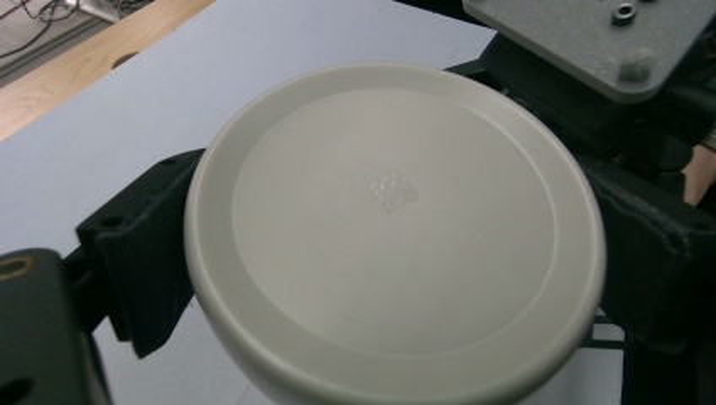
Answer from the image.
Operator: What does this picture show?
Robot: A black gripper holds a pale, round object with a small mark on its flat face, above a white surface.
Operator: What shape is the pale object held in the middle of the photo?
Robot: Round.
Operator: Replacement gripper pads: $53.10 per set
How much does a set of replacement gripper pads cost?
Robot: A set costs $53.10.
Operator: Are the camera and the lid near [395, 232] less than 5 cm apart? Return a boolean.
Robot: False
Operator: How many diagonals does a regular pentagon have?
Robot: A regular pentagon has five diagonals.
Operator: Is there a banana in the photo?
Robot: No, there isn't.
